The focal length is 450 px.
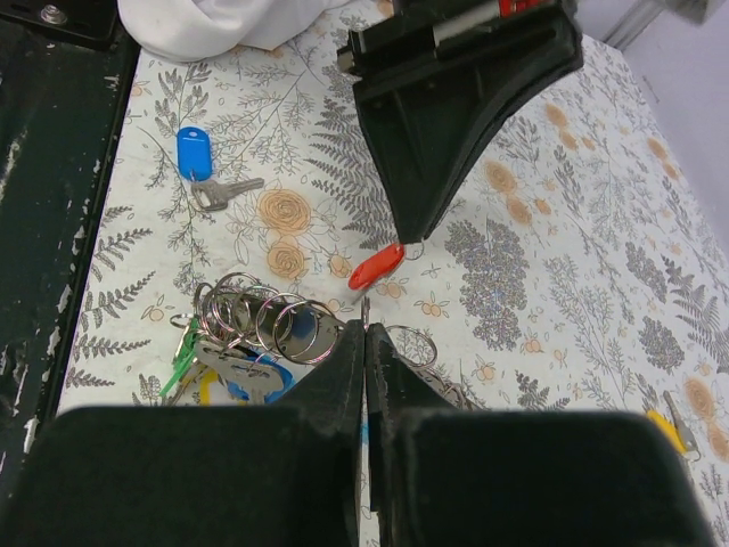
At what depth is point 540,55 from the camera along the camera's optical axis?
17.5cm

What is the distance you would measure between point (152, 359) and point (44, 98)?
0.618 ft

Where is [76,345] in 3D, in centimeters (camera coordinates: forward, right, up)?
(23.1, -15.2, -3.5)

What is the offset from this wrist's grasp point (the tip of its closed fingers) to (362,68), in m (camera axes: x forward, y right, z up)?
(0.058, -0.002, 0.116)

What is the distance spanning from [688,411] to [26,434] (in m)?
0.501

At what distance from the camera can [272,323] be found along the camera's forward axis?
15.1 centimetres

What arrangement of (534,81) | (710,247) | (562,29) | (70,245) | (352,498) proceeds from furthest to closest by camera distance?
(710,247), (70,245), (534,81), (562,29), (352,498)

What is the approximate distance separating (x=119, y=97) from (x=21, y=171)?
3.39 inches

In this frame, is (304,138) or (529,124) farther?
(529,124)

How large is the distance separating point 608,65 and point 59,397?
827 millimetres

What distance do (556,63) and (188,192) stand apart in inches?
9.10

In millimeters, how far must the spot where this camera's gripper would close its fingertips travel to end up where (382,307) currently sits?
172

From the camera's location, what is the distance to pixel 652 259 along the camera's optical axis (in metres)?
0.500

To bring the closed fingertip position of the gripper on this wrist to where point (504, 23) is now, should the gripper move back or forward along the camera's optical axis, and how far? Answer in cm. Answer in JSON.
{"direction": "forward", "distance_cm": 2.1}

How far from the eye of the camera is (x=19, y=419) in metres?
0.207

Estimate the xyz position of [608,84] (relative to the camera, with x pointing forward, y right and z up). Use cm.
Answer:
(67.1, 36.6, 29.5)

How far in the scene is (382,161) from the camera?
0.757 ft

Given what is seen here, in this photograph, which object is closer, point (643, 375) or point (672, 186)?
point (643, 375)

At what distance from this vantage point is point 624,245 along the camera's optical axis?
488mm

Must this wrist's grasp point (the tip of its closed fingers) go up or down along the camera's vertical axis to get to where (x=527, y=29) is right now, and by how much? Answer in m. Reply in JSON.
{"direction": "up", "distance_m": 0.116}

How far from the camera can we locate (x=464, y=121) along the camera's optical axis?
0.202m

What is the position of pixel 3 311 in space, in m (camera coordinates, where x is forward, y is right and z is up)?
(0.224, -0.185, -0.017)

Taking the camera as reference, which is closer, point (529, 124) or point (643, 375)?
point (643, 375)

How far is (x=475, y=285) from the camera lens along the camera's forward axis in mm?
368

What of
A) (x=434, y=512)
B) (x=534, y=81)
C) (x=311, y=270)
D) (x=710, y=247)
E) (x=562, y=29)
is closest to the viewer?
(x=434, y=512)

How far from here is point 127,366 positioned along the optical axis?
23.6cm

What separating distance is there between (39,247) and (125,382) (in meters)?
0.091
